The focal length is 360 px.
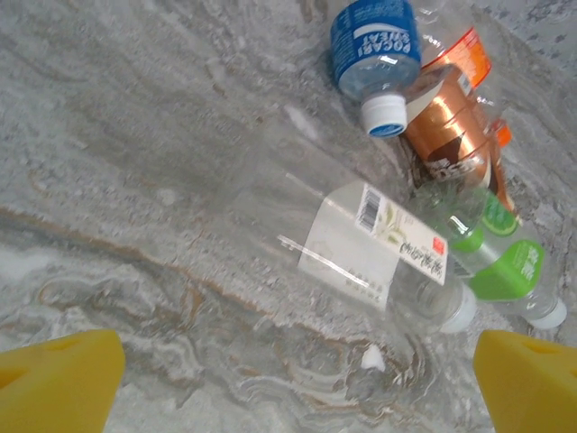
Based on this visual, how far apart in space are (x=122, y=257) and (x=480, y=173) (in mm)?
261

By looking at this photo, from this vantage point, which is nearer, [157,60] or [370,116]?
[157,60]

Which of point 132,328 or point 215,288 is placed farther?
point 215,288

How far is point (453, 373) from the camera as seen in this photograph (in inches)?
11.19

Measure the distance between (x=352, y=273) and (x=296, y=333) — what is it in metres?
0.060

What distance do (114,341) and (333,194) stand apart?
0.183 metres

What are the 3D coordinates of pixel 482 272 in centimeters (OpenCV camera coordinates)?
(14.3, 4.2, 26.4)

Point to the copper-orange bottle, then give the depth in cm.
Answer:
(446, 135), 26.5 cm

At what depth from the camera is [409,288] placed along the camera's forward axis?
11.00 inches

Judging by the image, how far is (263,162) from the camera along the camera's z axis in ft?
0.794

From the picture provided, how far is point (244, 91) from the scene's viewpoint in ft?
0.807

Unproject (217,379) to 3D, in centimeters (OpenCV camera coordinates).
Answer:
(-4.3, 9.2, 20.1)

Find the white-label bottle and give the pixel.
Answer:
(374, 247)

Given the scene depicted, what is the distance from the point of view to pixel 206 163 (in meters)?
0.223

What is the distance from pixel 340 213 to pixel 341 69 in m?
0.105

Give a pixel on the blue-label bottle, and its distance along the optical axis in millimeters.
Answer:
[374,41], 237 millimeters

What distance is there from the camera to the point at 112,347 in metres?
0.090

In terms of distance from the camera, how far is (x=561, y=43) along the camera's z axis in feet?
1.572

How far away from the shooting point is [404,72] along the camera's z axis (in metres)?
0.250

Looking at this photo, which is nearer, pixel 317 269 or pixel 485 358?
pixel 485 358

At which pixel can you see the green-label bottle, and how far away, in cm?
(505, 266), 25.7 cm

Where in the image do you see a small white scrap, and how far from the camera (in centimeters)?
(370,360), 25.0 centimeters
